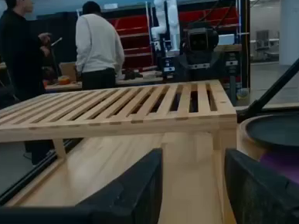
In the real scene, the shelf at 97,109 and the table at 113,156 are separated by 26 centimeters, point to point.
For the shelf at 97,109 versus the table at 113,156, the deeper object is the table.
From the lens, the point at 198,120 is about 30 centimeters away.
In this image, the depth of the point at 6,111 is roughly 46 centimeters.
The point at 230,193 has a depth from the camera of 9 centimeters.
The depth at the point at 235,167 is 9 centimeters.
